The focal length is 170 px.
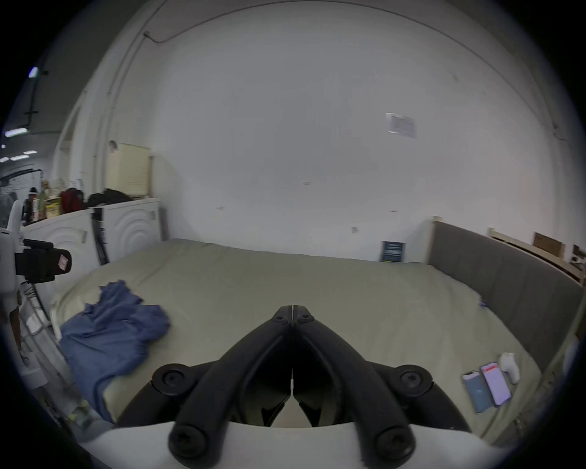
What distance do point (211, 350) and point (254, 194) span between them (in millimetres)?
1031

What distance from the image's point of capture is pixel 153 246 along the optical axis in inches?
42.25

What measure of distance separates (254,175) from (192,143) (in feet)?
2.35

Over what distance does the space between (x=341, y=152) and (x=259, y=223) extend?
0.75 meters

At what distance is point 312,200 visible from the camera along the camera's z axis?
3.695 ft

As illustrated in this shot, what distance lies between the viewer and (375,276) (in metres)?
0.82

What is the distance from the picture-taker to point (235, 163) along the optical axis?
117.7 cm

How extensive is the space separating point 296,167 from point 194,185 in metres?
0.89

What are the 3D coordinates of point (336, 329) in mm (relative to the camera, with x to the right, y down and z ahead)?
(132, 286, 466)

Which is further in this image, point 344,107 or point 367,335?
point 344,107

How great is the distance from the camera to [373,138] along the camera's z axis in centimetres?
96.1

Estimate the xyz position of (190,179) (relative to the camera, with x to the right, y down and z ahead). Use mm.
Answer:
(-885, -472, 1284)

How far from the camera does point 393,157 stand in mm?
959

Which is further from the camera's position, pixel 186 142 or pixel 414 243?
pixel 186 142

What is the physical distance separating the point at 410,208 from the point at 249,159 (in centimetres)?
117.8

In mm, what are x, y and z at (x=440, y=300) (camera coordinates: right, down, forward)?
(637, 286, 537)

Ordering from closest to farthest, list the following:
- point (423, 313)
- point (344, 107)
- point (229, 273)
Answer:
point (423, 313)
point (229, 273)
point (344, 107)

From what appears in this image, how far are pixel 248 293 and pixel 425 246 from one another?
1.20 metres

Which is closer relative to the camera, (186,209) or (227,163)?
(227,163)

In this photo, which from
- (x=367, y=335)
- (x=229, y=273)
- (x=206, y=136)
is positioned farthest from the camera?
(x=206, y=136)

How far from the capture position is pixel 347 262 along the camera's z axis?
40.18 inches

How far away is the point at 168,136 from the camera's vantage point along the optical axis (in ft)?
4.08

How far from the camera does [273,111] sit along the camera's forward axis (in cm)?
104.4
